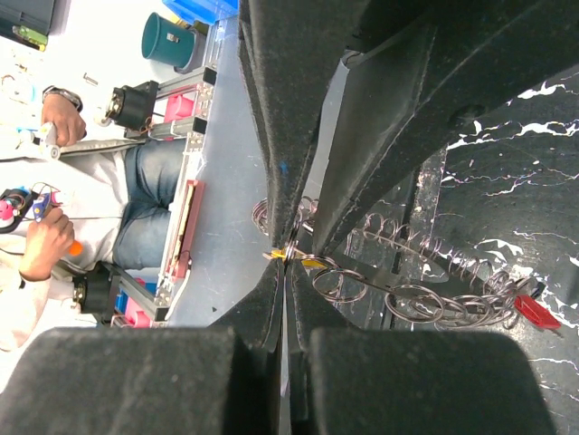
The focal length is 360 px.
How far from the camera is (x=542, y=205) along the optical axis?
297 millimetres

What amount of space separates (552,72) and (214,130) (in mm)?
711

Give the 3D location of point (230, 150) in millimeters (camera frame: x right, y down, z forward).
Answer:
(-114, -133, 676)

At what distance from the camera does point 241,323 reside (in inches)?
3.14

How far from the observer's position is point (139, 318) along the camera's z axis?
33.70 inches

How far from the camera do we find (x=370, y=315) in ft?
1.34

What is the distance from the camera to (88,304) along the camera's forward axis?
0.95 metres

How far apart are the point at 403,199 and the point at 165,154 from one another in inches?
28.52

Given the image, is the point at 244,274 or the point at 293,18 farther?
the point at 244,274

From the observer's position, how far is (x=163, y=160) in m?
0.94

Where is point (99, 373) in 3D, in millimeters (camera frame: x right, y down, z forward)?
(-16, 13, 30)

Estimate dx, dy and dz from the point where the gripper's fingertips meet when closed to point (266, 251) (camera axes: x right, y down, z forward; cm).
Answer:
(-3.5, 2.7, 40.6)

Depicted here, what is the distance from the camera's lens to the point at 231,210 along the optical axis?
0.64 meters

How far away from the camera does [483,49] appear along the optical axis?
66 mm

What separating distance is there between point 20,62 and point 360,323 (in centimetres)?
95.6

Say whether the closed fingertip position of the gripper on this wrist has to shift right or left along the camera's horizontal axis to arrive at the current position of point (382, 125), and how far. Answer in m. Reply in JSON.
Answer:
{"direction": "right", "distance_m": 0.026}

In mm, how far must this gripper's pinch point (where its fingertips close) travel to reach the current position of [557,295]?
256

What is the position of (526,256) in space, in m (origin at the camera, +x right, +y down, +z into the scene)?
(0.203, 0.031, 0.300)

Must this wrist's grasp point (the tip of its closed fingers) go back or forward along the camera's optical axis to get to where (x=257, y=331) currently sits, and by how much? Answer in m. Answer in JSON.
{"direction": "back", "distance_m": 0.074}

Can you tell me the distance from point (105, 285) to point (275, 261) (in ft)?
3.24

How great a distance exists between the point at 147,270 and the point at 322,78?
102.5 centimetres

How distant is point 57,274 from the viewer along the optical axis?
979 mm

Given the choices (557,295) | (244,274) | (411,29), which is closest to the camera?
(411,29)

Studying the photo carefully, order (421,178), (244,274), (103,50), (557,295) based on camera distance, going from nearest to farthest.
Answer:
(557,295) < (421,178) < (244,274) < (103,50)

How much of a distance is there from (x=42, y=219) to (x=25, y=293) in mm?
184

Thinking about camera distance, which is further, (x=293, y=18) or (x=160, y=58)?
(x=160, y=58)

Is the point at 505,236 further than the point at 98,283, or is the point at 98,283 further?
the point at 98,283
